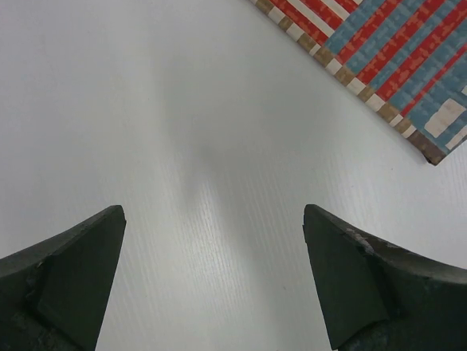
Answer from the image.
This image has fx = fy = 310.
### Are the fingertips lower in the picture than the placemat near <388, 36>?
yes

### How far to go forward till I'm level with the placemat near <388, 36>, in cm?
16.6 cm

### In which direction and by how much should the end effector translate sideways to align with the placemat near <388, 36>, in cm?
right 14.6 cm

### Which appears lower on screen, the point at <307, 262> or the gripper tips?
the point at <307, 262>

